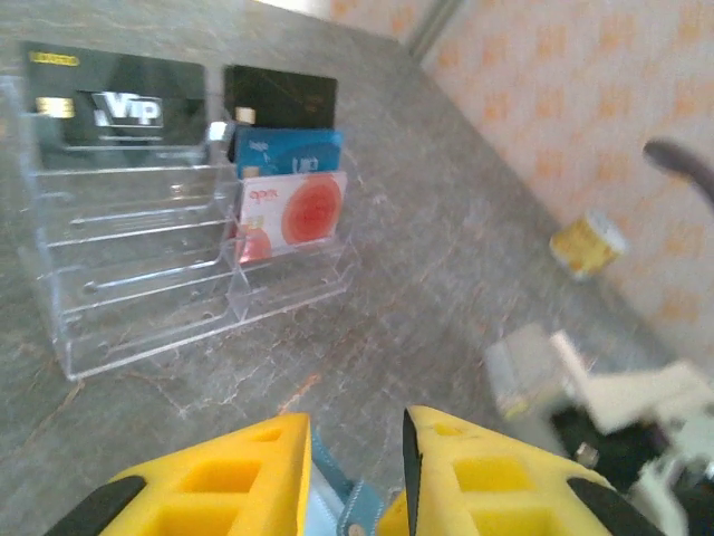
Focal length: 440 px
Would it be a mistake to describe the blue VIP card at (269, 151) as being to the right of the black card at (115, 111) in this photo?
no
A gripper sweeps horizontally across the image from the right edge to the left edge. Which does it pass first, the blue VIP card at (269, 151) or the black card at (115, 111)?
the blue VIP card
